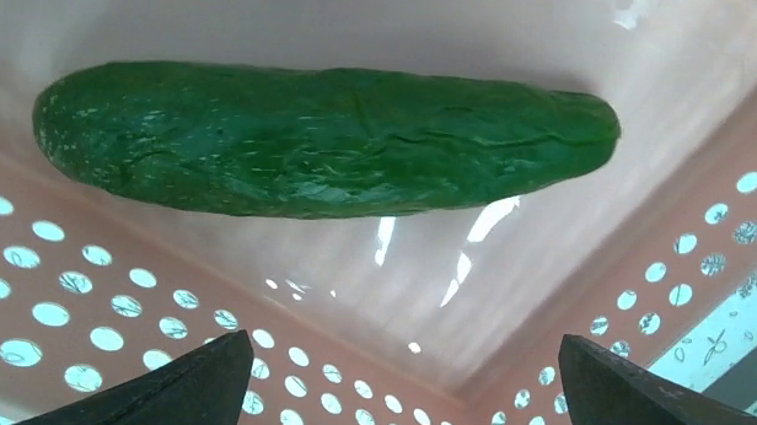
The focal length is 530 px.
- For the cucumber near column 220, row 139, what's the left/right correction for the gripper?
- Left: 4.9 centimetres
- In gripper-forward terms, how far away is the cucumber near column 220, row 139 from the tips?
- 3.8 centimetres
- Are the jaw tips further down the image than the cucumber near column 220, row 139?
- Yes
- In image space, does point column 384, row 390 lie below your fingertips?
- Yes
